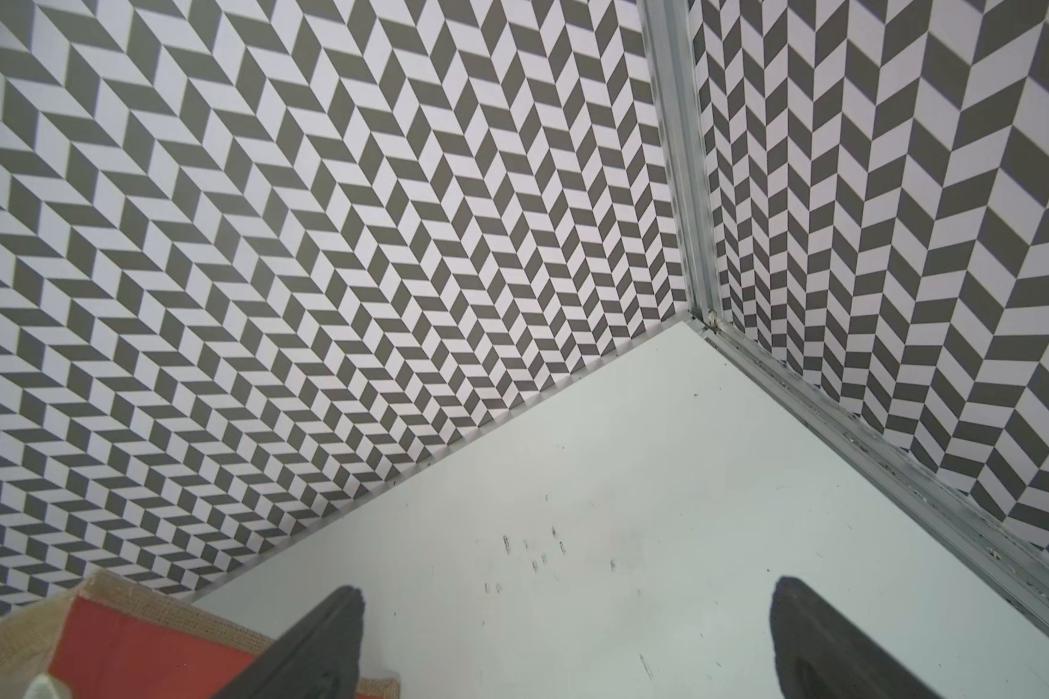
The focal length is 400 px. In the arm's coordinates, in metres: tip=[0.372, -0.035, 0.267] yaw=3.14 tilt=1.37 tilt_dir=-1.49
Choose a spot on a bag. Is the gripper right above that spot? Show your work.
Bag: pixel (125, 650)
Spot straight below the gripper: below the image
Gap right in the image ≈ -0.230 m
Gap up in the image ≈ 0.029 m
Image right, in the arm's axes = (cos(yaw), sin(yaw)) = (cos(3.14), sin(3.14)) = (-1.000, 0.002)
Image up, in the arm's axes = (-sin(yaw), cos(yaw)) = (-0.002, -1.000)
Move = gap right * image right + gap up * image up = -0.230 * (-1.000, 0.002) + 0.029 * (-0.002, -1.000) = (0.230, -0.029) m
Goal = tip + move = (0.372, -0.035) + (0.230, -0.029) = (0.602, -0.064) m
Length of the move = sqrt(0.230^2 + (-0.029)^2) = 0.232 m
Lined up (within 0.02 m)? 0.232 >= 0.02, so no
